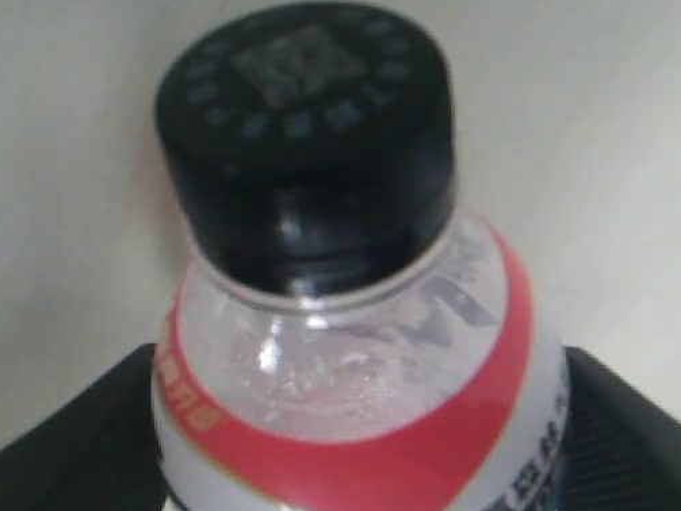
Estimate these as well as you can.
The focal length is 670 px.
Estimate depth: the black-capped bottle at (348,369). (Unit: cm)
8.1 centimetres
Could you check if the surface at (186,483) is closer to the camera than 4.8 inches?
Yes
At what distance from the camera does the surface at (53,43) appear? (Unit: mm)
97 millimetres
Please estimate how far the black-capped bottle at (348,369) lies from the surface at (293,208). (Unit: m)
0.021 metres
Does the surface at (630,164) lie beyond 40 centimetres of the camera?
No
